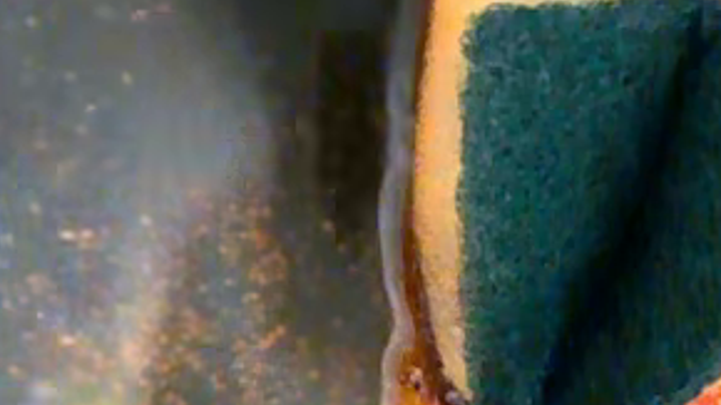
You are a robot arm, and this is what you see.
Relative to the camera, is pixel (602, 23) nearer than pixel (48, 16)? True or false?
true

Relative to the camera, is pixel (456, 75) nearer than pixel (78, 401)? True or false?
true

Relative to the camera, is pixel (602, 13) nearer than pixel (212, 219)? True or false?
true

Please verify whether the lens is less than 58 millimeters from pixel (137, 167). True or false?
false

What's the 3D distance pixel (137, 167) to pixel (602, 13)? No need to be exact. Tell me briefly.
The 3D distance between pixel (137, 167) and pixel (602, 13) comes to 60 millimeters.

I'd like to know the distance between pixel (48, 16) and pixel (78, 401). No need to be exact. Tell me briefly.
The distance of pixel (48, 16) from pixel (78, 401) is about 53 millimeters.

